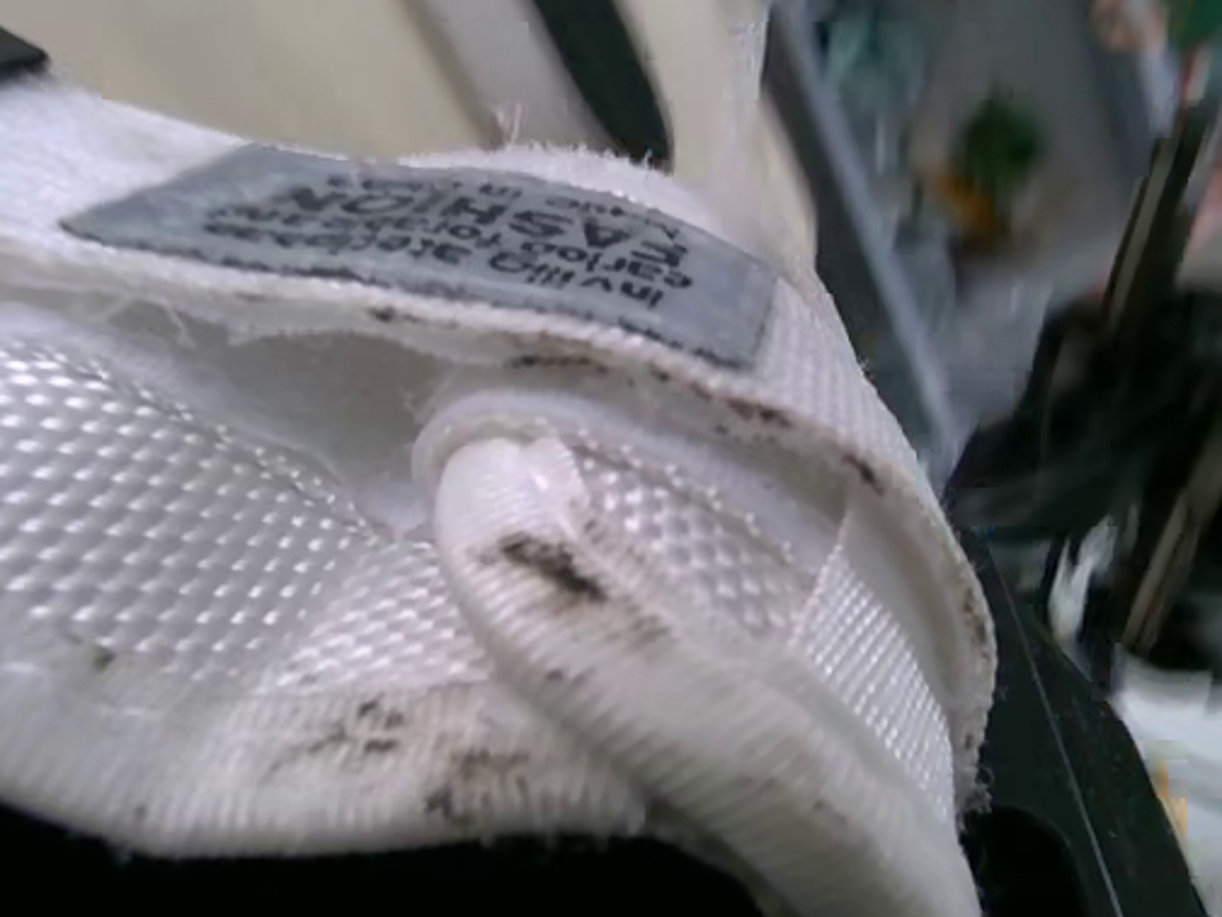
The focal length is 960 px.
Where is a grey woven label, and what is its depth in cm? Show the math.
Location: (435, 231)
Opposite edges: (168, 181), (769, 301)
Size in the image = √((769 − 168)² + (301 − 181)²) = 613 px
Actual size ≈ 3.9 cm
Distance from the camera = focal length × actual size ÷ size in the image = 960 × 3.9 ÷ 613 = 6.1 cm
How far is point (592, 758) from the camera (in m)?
0.047
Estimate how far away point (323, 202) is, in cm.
6.0
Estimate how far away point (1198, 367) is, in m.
0.162
